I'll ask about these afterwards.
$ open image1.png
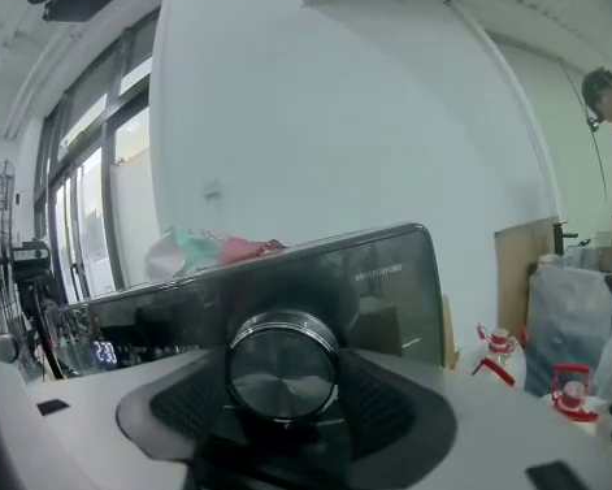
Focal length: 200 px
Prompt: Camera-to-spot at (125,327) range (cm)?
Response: 9cm

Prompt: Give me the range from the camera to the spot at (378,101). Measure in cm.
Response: 88cm

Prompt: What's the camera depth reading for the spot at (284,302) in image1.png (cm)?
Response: 9cm

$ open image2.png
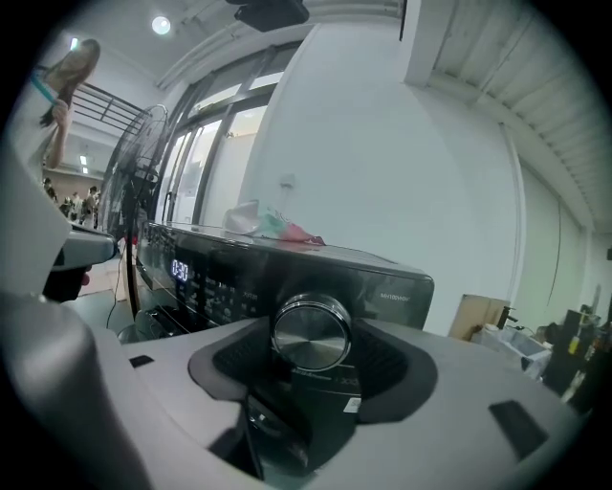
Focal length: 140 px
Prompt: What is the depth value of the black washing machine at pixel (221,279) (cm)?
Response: 11cm

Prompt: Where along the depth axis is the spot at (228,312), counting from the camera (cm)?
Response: 11cm

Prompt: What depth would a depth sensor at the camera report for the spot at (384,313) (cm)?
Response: 9cm

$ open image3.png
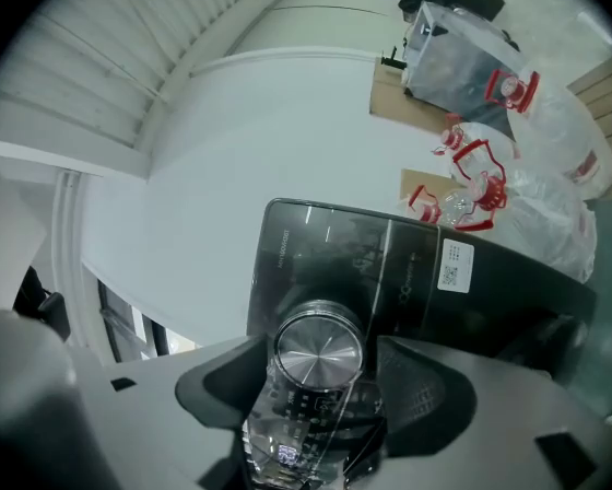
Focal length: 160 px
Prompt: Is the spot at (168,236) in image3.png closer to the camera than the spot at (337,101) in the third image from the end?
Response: No

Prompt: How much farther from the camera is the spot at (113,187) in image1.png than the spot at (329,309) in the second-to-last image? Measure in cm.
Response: 130cm

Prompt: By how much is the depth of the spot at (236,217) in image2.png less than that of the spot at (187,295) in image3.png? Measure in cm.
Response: 75cm

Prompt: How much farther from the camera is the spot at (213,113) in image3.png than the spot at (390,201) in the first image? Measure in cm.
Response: 16cm

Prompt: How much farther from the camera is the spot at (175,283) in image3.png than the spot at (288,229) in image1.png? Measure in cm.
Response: 14cm

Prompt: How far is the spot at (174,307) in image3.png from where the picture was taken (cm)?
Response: 108cm

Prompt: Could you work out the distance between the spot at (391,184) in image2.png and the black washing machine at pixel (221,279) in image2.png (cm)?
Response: 104cm

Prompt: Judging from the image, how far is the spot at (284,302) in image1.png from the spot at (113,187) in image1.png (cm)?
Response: 236cm

